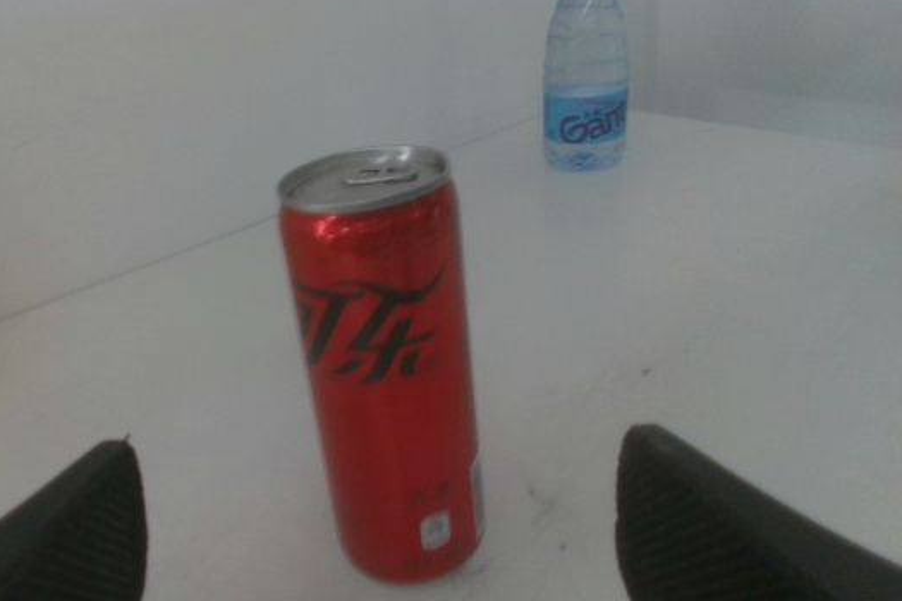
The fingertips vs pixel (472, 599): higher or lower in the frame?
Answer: higher
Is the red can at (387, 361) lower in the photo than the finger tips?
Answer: no
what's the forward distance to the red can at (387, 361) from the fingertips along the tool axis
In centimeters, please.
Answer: 11.0
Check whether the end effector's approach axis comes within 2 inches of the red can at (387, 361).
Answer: yes
